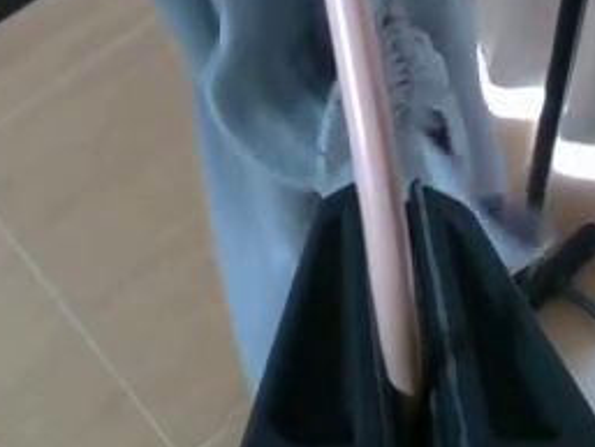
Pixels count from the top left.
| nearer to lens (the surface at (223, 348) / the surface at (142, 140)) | the surface at (223, 348) |
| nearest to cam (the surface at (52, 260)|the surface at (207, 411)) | the surface at (207, 411) |
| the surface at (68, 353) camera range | 119.8 centimeters |
